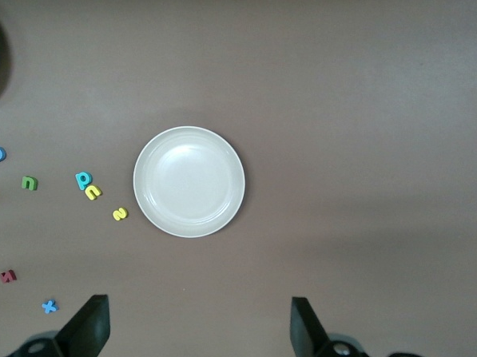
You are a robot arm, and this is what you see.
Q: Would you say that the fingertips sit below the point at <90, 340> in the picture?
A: No.
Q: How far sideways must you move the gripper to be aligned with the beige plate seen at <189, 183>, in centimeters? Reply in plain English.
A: The lateral shift required before the jaws line up with the beige plate seen at <189, 183> is 4.7 cm to the left.
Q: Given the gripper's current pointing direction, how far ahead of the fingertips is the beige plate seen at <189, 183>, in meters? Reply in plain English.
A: In the pointing direction, the distance still to close between the jaws and the beige plate seen at <189, 183> is 0.409 m.
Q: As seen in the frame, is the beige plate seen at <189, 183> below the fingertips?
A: No.
